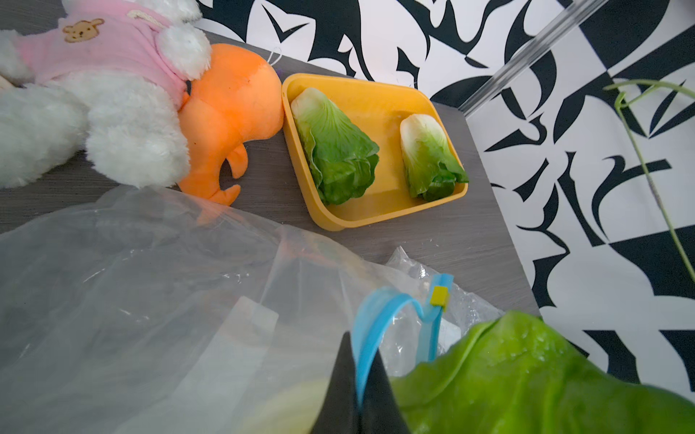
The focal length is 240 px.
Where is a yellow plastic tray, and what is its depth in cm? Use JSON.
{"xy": [375, 104], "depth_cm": 50.2}
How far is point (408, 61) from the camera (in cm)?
58.5
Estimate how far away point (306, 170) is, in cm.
31.8
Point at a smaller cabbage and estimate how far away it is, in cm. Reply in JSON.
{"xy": [435, 170], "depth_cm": 42.2}
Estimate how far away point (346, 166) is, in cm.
30.9
